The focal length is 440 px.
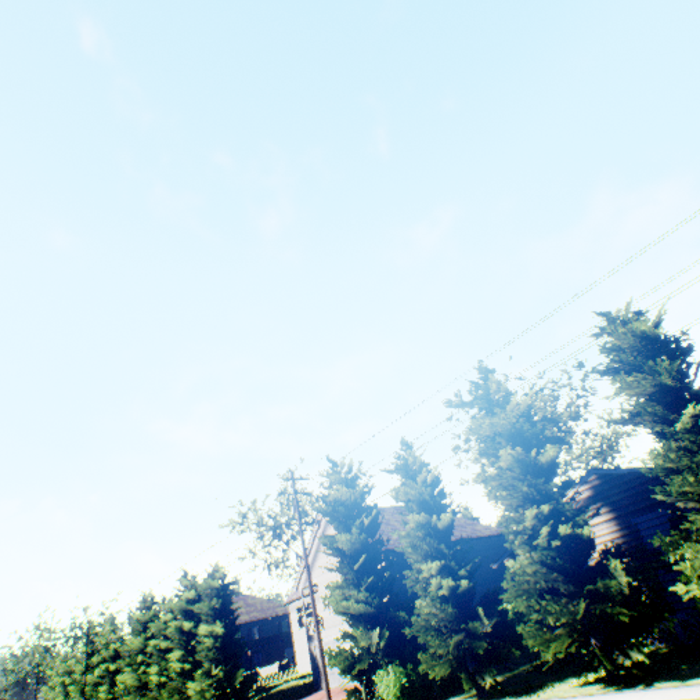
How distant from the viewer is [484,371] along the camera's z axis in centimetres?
1907

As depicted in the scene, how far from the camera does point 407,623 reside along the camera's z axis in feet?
67.0

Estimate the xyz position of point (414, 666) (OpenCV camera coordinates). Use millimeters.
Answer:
(2894, 14190, 18733)

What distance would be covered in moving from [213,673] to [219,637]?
2299 mm

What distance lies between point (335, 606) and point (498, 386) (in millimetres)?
13836

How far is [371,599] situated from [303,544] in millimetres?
4458

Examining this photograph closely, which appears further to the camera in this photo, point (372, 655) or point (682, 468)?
point (372, 655)

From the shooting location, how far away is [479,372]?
753 inches

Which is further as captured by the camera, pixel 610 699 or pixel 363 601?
pixel 363 601

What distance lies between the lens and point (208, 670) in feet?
101

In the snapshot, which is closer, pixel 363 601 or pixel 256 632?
pixel 363 601

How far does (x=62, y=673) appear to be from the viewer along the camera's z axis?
66.3 m

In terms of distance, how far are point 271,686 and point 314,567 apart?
11.2m

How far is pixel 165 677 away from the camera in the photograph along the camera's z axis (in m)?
37.3

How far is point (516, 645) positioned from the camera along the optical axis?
54.3 feet

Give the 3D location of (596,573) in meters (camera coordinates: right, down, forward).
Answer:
(8.60, 7.86, 14.50)

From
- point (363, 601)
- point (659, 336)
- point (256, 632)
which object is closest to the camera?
point (659, 336)

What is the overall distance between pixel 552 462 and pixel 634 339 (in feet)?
17.1

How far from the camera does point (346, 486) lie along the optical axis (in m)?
25.1

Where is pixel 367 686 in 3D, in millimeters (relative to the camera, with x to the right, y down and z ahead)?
(839, 15786, 19615)

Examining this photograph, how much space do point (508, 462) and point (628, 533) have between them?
5.73 metres

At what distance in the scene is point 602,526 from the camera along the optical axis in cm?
1744

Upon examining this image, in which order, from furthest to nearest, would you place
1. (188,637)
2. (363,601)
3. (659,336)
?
1. (188,637)
2. (363,601)
3. (659,336)
